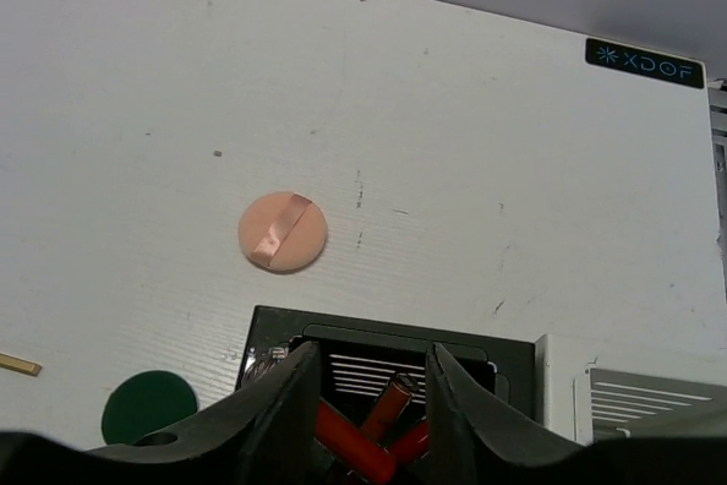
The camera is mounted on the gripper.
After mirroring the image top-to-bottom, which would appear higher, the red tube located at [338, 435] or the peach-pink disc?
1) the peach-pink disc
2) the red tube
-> 2
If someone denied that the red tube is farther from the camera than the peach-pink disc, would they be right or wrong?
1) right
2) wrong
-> 1
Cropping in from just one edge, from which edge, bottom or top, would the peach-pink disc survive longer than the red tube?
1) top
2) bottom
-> 2
